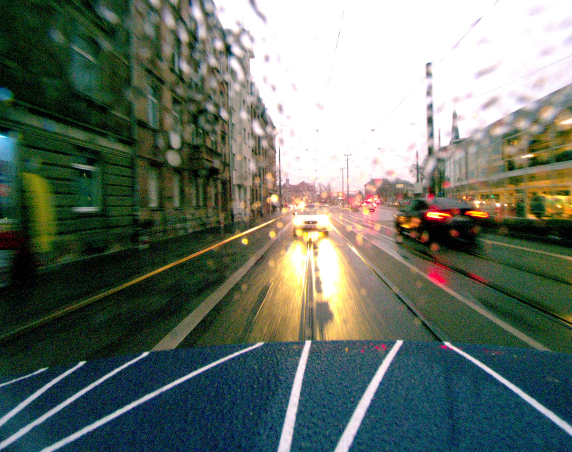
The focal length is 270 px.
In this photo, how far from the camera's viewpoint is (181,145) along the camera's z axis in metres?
14.4

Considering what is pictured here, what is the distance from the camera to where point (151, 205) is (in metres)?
12.5

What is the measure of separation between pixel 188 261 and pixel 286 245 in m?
3.86

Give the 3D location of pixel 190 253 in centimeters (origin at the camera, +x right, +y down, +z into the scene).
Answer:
(-328, 91, 987)

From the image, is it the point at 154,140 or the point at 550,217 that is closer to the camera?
the point at 154,140

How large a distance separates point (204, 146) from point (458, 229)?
42.5ft

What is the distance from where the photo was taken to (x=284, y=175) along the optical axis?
210 ft

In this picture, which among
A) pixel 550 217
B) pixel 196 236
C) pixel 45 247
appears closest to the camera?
pixel 45 247

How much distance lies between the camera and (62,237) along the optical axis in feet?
26.1

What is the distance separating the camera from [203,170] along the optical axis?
15.5 metres

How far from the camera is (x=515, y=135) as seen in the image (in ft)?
56.5

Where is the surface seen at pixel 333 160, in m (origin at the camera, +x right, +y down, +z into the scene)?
(4.55, -6.13, 24.61)

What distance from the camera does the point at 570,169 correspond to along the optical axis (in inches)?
483

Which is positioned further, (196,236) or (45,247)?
(196,236)

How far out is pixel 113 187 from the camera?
978cm

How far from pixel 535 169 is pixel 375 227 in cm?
993

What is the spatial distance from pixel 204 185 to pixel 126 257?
9.47 meters

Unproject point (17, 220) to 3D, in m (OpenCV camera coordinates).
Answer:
(-6.19, -0.16, 6.90)

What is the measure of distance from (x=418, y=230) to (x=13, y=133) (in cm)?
1154

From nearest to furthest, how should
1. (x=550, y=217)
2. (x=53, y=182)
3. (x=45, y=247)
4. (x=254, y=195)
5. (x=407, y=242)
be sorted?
(x=45, y=247) < (x=53, y=182) < (x=407, y=242) < (x=550, y=217) < (x=254, y=195)

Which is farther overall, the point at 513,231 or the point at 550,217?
the point at 550,217

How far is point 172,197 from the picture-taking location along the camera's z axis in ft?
45.0

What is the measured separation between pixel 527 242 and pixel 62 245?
15.1 m
